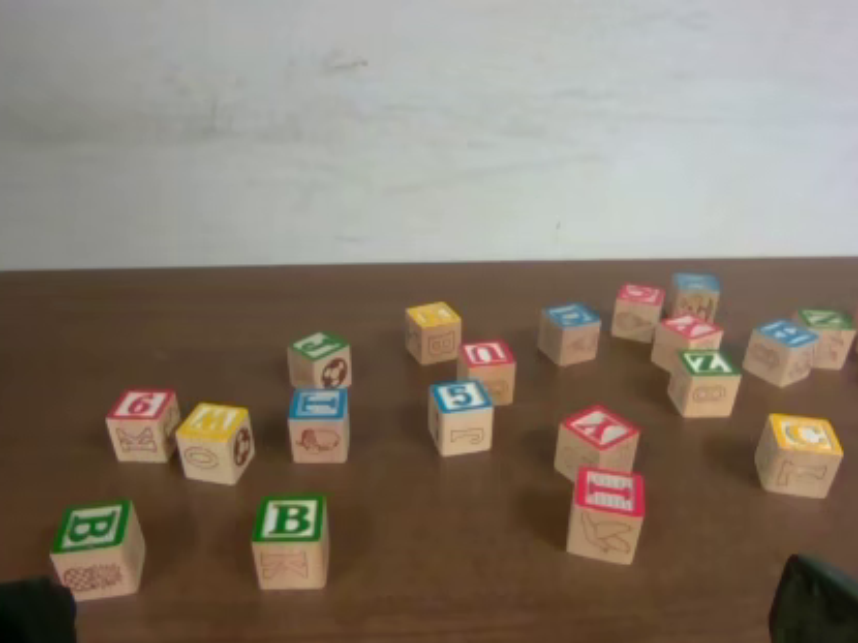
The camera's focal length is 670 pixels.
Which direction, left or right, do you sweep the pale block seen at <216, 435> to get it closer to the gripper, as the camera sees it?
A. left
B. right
B
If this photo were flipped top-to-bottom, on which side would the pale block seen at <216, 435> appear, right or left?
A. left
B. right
A
